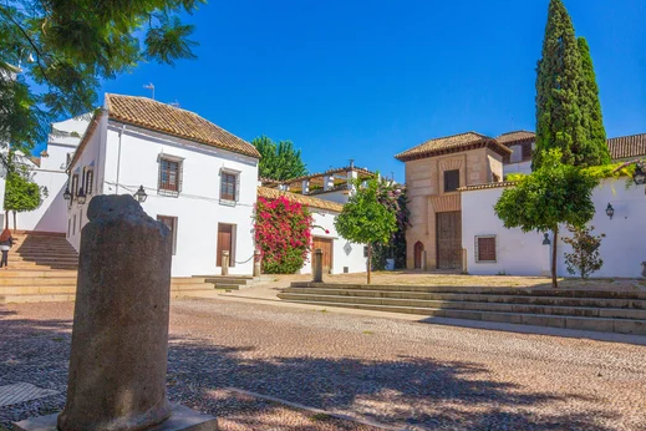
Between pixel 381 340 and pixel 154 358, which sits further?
pixel 381 340

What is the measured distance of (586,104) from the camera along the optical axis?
784 inches

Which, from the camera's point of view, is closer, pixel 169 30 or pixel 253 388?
pixel 253 388

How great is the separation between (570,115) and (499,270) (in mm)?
7714

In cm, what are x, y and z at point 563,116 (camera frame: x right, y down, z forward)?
(1089, -448, 1958)

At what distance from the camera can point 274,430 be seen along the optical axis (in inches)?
116

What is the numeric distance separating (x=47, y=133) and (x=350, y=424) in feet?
14.0

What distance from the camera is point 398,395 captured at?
3.88 metres

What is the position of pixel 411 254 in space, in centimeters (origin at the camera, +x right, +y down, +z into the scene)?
(517, 230, 2540)

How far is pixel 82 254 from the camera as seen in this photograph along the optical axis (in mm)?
2609

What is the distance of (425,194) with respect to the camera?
82.8 ft

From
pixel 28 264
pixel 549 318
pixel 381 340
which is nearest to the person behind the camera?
pixel 381 340

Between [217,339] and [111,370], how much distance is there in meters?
4.39

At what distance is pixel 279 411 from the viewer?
332 centimetres

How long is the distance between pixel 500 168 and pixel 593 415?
24.4 meters

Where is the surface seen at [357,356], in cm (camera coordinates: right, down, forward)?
(46, 183, 564)

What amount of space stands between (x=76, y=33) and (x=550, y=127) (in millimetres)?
20426

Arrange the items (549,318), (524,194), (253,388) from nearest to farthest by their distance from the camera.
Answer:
(253,388)
(549,318)
(524,194)

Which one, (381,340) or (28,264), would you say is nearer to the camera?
(381,340)

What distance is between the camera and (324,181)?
28924mm

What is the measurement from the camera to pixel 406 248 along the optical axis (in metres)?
25.8

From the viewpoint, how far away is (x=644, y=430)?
3.05 meters

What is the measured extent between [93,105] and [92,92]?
5.7 inches
